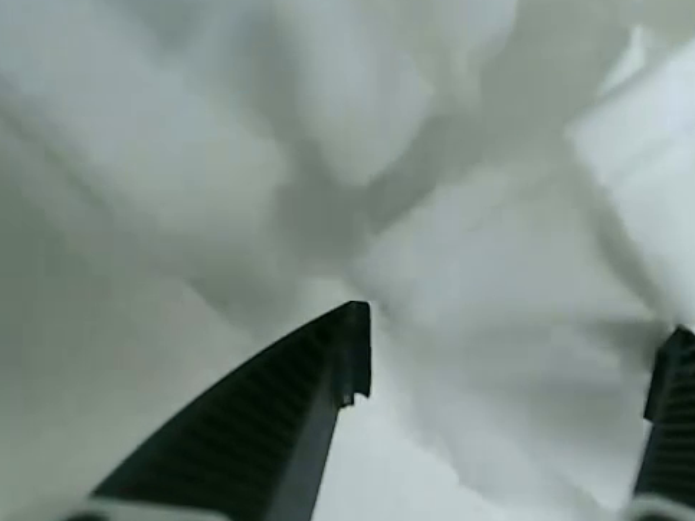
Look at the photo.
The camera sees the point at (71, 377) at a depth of 15.4 centimeters.
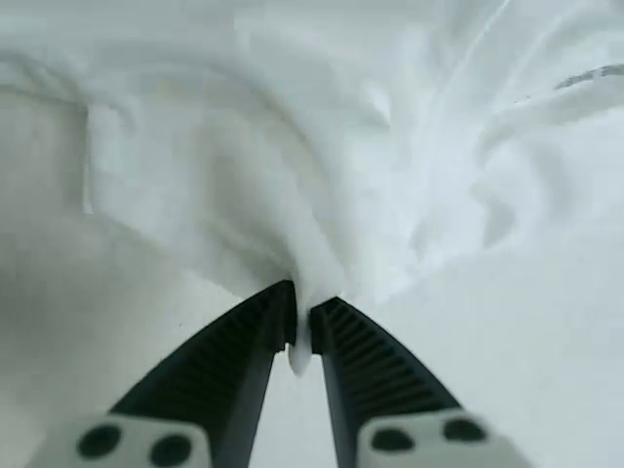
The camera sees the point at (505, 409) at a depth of 22.7 centimeters.
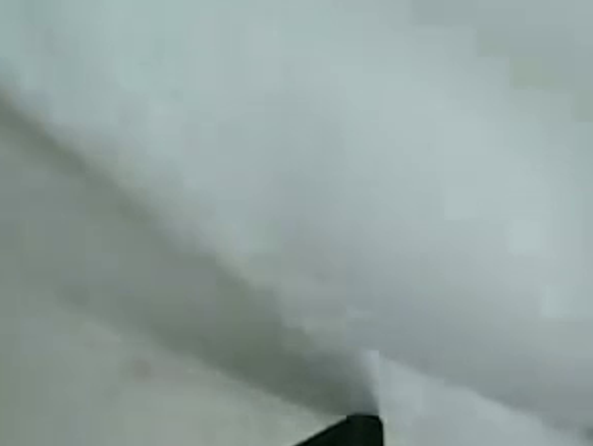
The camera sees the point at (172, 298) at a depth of 12.8 centimeters.
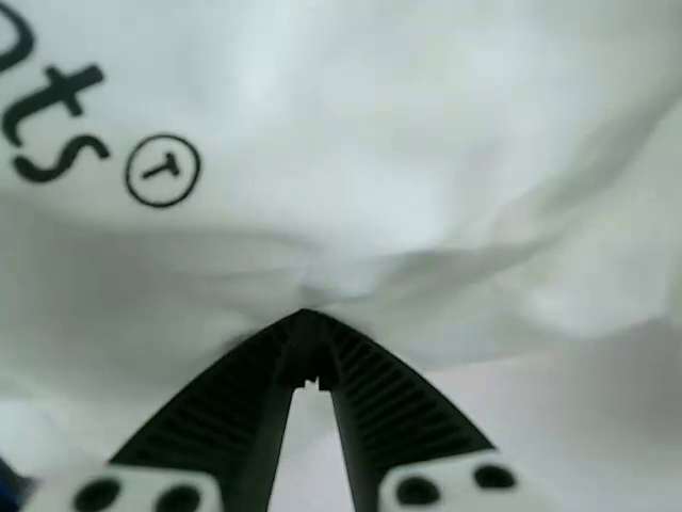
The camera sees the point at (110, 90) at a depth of 8.7 centimeters.
